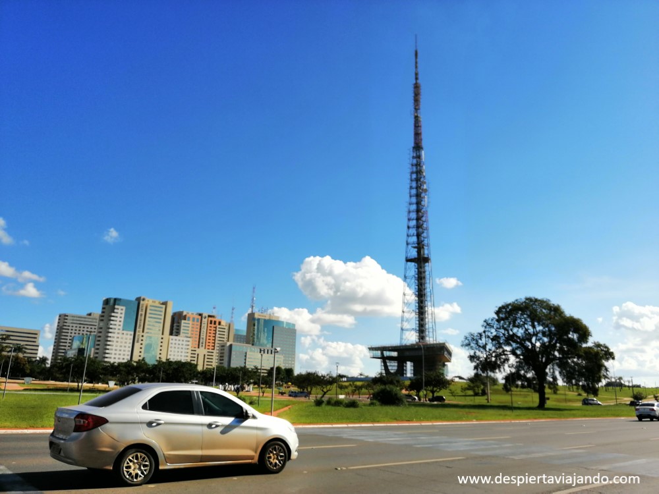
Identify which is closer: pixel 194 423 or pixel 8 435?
pixel 194 423

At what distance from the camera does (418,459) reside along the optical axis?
1243 cm

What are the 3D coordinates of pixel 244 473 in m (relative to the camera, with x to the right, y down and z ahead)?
(-1.66, 4.42, 9.27)

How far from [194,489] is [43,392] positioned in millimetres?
73173

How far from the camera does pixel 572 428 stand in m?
27.4

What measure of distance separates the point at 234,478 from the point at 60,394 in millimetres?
61608

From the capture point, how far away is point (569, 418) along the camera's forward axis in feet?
137

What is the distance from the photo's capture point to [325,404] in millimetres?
47062

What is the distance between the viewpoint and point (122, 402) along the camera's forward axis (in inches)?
313

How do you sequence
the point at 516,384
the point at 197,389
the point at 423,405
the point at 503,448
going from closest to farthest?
1. the point at 197,389
2. the point at 503,448
3. the point at 423,405
4. the point at 516,384

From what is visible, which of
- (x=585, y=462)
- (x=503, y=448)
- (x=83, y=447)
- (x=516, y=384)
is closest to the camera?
(x=83, y=447)

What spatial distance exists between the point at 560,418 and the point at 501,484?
124ft

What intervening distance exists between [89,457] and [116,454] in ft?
1.22

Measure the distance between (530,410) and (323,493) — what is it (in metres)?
53.6

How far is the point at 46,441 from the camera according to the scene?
14.1 meters

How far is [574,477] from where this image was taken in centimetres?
1020

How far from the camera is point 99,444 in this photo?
739 centimetres

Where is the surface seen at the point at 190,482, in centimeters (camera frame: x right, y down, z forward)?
(-243, 413, 836)

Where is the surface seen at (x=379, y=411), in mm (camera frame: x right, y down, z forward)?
(3672, 12183, 35156)

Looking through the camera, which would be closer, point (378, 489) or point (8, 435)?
point (378, 489)

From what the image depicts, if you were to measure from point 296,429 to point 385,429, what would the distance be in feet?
14.3

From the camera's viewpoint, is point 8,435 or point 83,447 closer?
point 83,447

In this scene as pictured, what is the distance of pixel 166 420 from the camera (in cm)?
802
